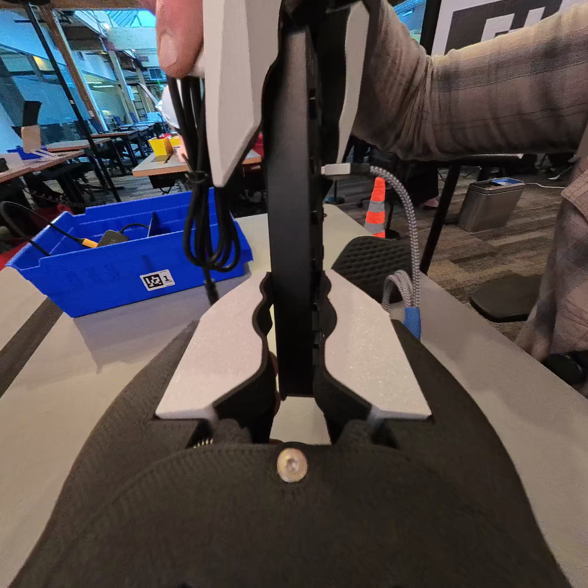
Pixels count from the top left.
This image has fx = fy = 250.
Check whether pixel x=179, y=152 lies at a greater depth than pixel x=270, y=221. True or false?
Answer: True
How far away does pixel x=395, y=122 sit from the point where this was shot in meters? Answer in a sentence.
Answer: It's roughly 0.296m from the lens.
How distant is pixel x=62, y=378 from pixel x=179, y=152 in meters? Answer in a sentence.
Answer: The distance is about 1.609m.
What is the distance between the camera and pixel x=183, y=420 in meters? Tell me briefly.
Answer: Around 0.061m.
In this picture, how far from the camera is pixel x=62, y=378 in meters? Answer in a sentence.
Answer: Its depth is about 0.285m.
